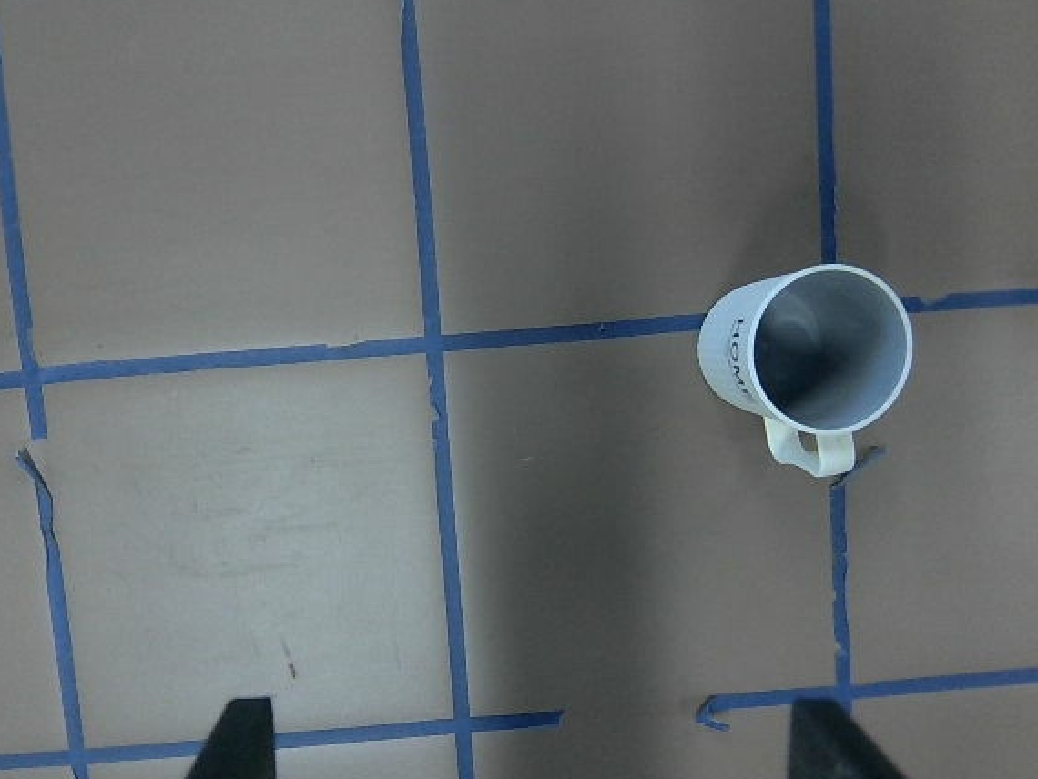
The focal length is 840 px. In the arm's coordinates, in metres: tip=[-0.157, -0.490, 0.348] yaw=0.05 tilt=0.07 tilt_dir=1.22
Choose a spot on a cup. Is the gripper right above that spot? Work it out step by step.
Cup: pixel (805, 348)
Going straight down, the gripper lands at: (469, 483)
Offset right in the image ≈ 0.200 m
Offset up in the image ≈ 0.077 m
Image right, in the arm's axes = (cos(yaw), sin(yaw)) = (cos(0.05), sin(0.05)) = (0.999, 0.050)
Image up, in the arm's axes = (-sin(yaw), cos(yaw)) = (-0.050, 0.999)
Move = offset right × image right + offset up × image up = 0.200 × (0.999, 0.050) + 0.077 × (-0.050, 0.999) = (0.196, 0.087) m
Target = tip + move = (-0.157, -0.490) + (0.196, 0.087) = (0.039, -0.403) m
Length of the move = √(0.196² + 0.087²) = 0.214 m
Lined up (within 0.02 m)? 0.214 ≥ 0.02, so no
